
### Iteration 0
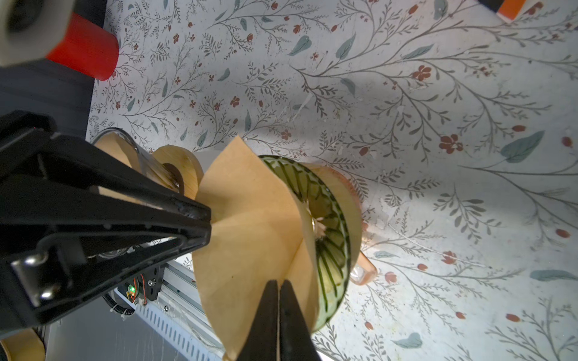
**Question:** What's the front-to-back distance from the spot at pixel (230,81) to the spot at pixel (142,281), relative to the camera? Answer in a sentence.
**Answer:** That's about 54 millimetres.

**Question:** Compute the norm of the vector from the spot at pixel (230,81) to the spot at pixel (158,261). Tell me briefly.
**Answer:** About 283 millimetres, straight-line.

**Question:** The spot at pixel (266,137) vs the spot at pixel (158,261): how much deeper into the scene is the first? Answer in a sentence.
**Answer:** That's about 180 millimetres.


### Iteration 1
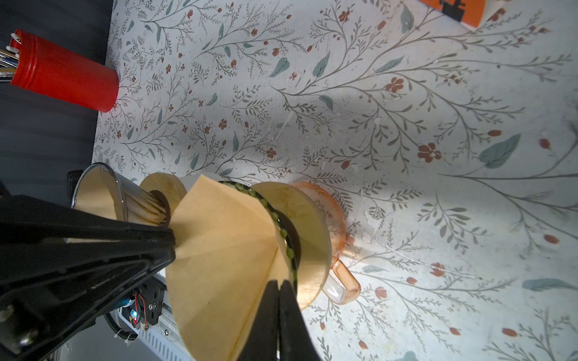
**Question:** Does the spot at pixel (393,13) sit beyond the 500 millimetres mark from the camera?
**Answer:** No

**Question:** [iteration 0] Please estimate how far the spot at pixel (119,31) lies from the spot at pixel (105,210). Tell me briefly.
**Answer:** Best guess: 589 millimetres.

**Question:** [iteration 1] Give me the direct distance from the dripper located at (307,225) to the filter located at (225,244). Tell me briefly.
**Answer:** Estimated: 60 millimetres.

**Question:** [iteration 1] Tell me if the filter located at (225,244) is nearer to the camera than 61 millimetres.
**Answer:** No

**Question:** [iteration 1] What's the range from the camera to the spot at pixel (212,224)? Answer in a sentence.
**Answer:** The camera is 131 millimetres from the spot at pixel (212,224).

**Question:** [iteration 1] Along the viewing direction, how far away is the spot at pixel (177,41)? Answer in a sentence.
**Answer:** I'd estimate 402 millimetres.

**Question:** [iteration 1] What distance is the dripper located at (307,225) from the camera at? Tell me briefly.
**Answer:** Estimated at 151 millimetres.

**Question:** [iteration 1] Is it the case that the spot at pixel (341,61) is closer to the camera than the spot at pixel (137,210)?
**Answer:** No

